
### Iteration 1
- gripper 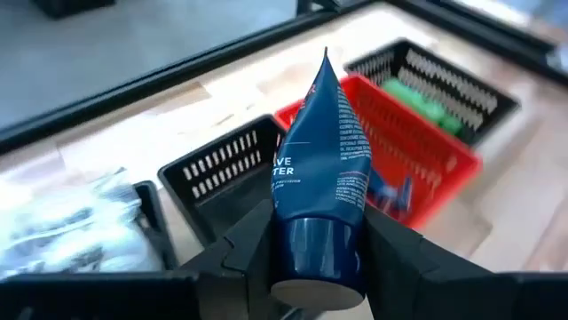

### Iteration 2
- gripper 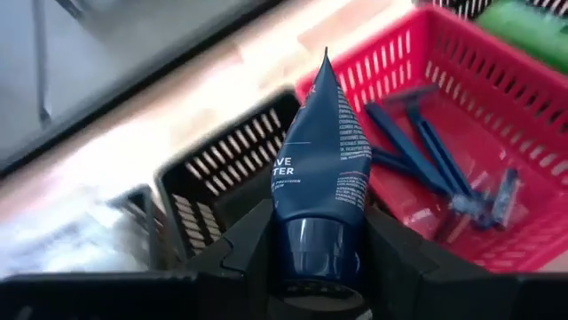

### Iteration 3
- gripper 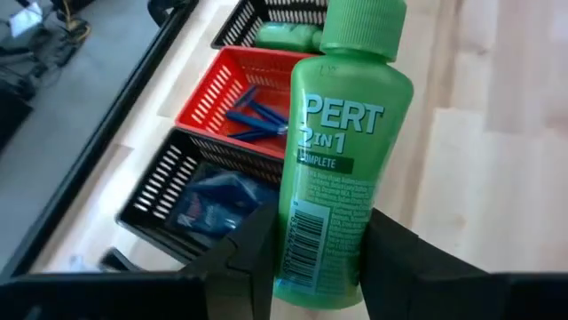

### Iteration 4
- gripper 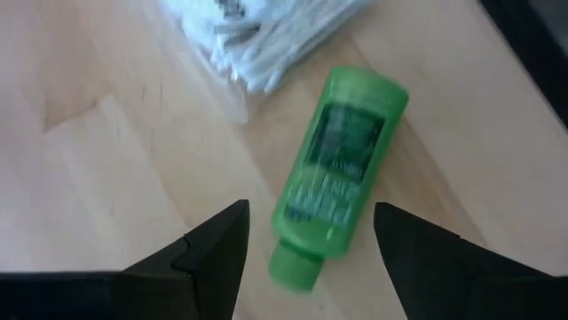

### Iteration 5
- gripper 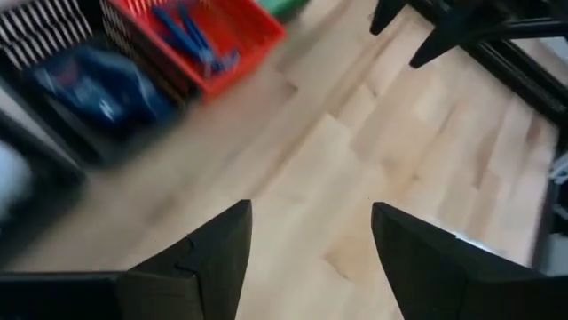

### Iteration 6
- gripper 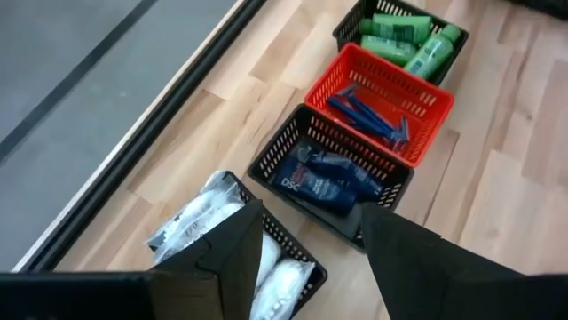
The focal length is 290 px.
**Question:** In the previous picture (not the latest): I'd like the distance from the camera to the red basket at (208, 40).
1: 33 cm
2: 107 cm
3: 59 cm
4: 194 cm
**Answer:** 1

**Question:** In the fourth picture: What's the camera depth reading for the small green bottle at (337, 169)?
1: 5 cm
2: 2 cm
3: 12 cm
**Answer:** 3

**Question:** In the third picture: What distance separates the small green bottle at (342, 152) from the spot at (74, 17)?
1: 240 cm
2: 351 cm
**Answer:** 2

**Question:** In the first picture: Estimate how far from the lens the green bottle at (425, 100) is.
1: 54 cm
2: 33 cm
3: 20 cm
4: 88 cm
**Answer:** 2

